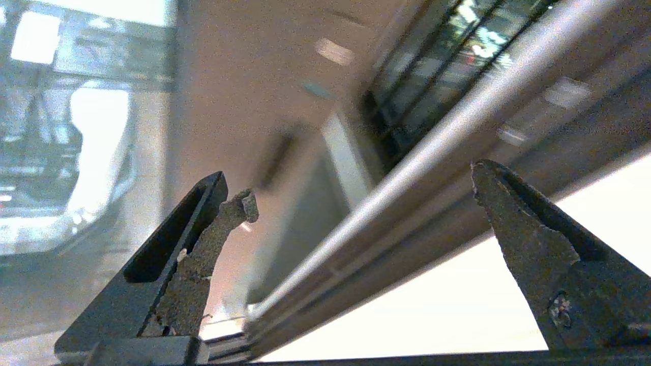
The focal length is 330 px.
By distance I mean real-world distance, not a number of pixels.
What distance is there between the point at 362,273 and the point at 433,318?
4.48 inches

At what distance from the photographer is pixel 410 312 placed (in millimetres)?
419

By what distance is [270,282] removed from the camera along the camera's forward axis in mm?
1243

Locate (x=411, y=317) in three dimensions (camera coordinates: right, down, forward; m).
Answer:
(0.108, 0.172, 0.418)

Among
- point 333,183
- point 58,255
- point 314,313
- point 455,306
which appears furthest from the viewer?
point 333,183

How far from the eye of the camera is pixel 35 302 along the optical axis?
3.052 feet

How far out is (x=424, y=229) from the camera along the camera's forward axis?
0.36 metres

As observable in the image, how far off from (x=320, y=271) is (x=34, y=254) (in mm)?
969

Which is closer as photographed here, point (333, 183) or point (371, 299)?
point (371, 299)

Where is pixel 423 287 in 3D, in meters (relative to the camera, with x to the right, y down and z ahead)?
(0.116, 0.125, 0.391)

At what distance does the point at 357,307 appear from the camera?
51.0 cm

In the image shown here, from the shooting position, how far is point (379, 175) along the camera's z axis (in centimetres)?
131.9

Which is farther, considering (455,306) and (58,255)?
(58,255)

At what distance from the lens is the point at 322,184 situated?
1536 millimetres

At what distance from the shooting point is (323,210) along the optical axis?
4.856 ft

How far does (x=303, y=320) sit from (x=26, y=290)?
863 mm

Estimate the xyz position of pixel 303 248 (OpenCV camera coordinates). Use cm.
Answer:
(-10.0, 26.8, 135.9)

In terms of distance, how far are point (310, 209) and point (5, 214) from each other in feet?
3.35

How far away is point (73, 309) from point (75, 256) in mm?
161

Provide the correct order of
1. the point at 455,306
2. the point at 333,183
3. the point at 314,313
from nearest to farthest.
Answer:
the point at 455,306, the point at 314,313, the point at 333,183

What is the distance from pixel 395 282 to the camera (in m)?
0.42

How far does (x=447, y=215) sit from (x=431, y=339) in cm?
16.6
